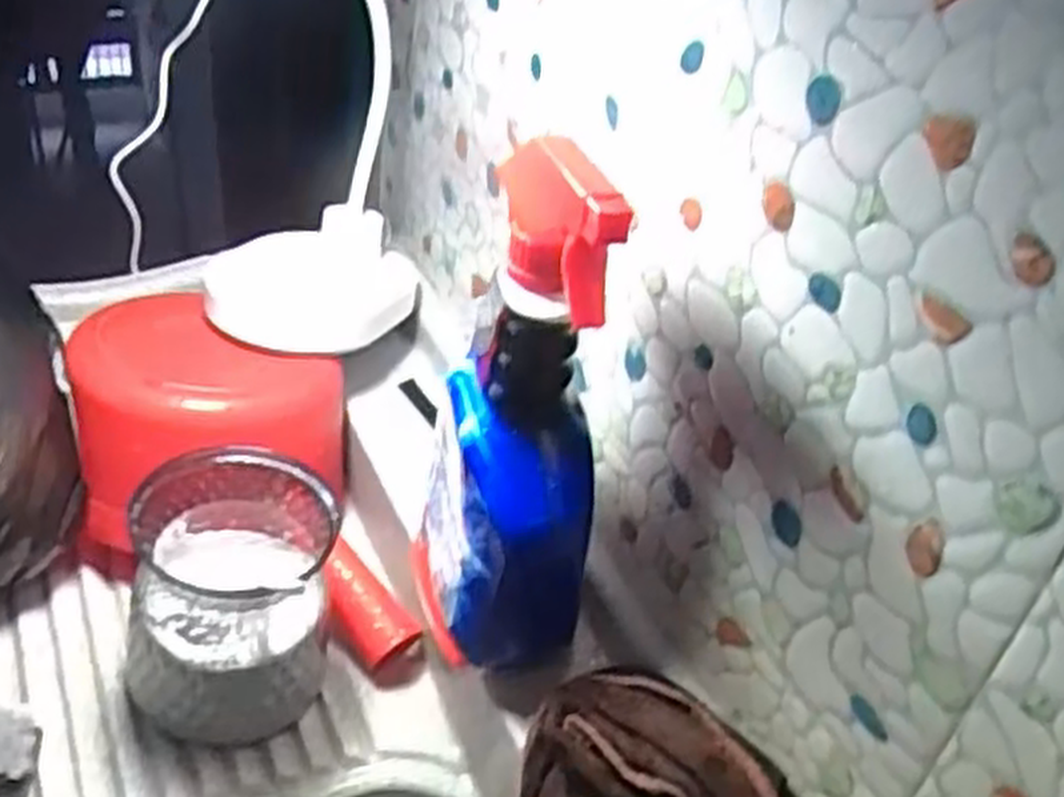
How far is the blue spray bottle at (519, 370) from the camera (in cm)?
48.8
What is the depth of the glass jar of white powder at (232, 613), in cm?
56.5
